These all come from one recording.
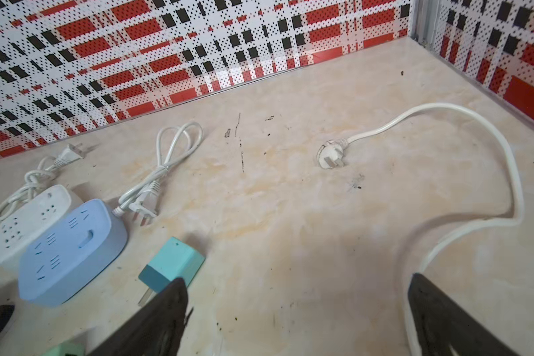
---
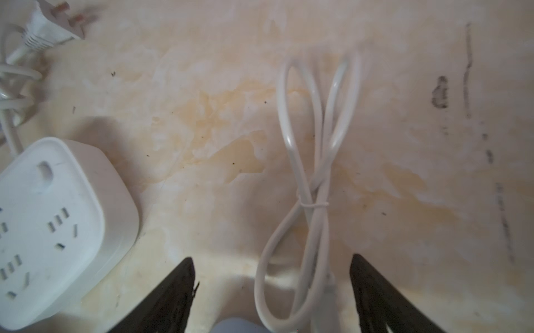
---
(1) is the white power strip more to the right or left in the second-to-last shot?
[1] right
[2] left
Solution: [2] left
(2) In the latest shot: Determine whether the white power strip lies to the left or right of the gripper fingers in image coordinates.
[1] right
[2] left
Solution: [2] left
